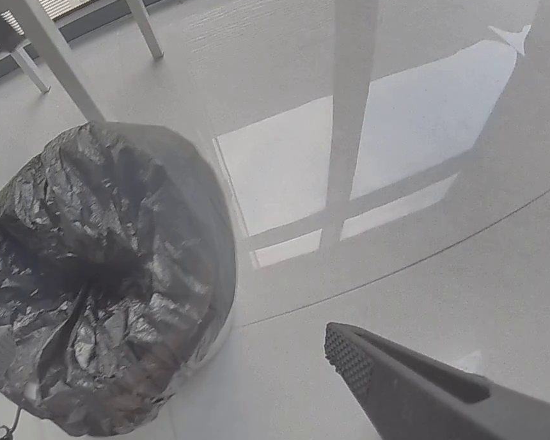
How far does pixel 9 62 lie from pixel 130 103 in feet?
1.812

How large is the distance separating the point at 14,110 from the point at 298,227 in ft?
2.554

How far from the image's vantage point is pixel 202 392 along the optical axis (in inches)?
15.29

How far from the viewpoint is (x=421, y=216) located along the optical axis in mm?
468

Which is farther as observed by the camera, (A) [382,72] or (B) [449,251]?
(A) [382,72]

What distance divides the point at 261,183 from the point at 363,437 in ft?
1.175

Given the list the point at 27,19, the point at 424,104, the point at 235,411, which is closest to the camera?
the point at 27,19

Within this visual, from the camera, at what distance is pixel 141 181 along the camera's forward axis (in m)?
0.231

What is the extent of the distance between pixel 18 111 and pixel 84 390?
0.815m

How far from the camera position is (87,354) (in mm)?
186

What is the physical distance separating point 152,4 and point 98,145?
0.791 m

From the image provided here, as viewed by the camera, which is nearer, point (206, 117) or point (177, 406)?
point (177, 406)

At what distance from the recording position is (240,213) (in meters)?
0.491

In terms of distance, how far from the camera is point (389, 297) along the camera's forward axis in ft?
1.398

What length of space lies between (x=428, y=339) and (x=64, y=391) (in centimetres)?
38.8

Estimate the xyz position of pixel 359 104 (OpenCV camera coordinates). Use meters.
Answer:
(0.152, -0.190, 0.559)

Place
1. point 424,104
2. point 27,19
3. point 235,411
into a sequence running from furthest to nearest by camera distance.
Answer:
point 424,104 → point 235,411 → point 27,19

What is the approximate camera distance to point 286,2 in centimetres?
71.8

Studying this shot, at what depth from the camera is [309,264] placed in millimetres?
451

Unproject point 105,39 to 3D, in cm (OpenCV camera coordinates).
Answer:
(-44.0, -49.2, 73.1)

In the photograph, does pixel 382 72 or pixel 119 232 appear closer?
pixel 119 232

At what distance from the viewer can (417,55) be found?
59.9cm

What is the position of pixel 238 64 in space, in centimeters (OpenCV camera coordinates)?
(-6.2, -31.5, 63.1)
